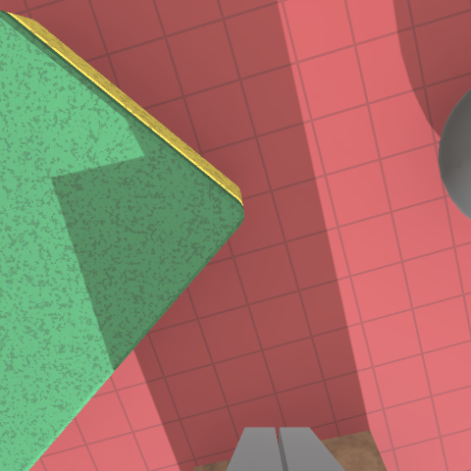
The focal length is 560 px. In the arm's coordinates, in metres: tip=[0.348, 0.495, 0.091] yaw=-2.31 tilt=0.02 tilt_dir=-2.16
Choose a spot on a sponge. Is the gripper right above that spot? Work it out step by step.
Sponge: at (8, 254)
Spot straight below the gripper: (261, 337)
Offset right in the picture ≈ -0.059 m
Offset up in the picture ≈ 0.034 m
Picture right, in the arm's axes = (cos(yaw), sin(yaw)) = (cos(-2.31), sin(-2.31)) = (-0.674, -0.739)
Picture up, in the arm's axes = (-sin(yaw), cos(yaw)) = (0.739, -0.674)
Move = offset right × picture right + offset up × picture up = -0.059 × (-0.674, -0.739) + 0.034 × (0.739, -0.674) = (0.065, 0.021) m
Target = tip + move = (0.348, 0.495) + (0.065, 0.021) = (0.413, 0.516) m
Distance to move = √(0.065² + 0.021²) = 0.068 m
Lined up (within 0.02 m)? 0.068 ≥ 0.02, so no
